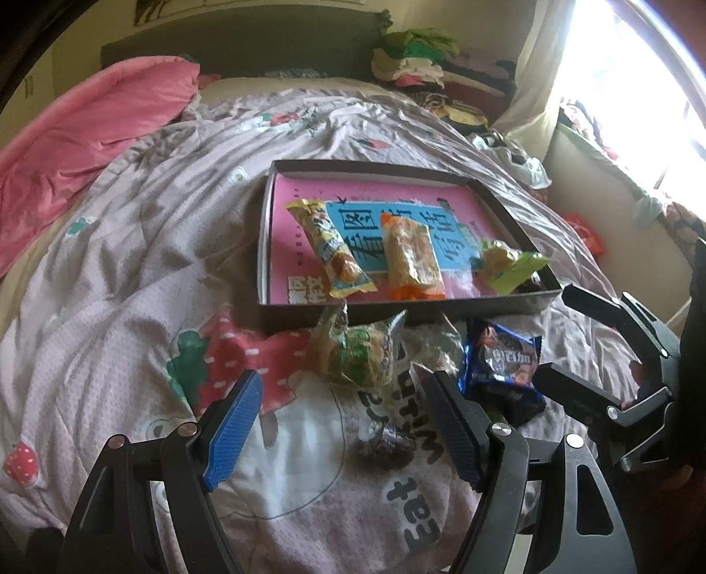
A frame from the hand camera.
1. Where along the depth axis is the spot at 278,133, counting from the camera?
17.1 in
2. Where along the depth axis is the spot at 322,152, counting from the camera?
15.9 in
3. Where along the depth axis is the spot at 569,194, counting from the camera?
46.0 in
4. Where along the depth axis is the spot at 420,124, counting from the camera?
25.2 in
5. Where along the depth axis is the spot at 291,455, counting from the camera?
5.6 in
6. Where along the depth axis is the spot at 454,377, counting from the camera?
6.5 in
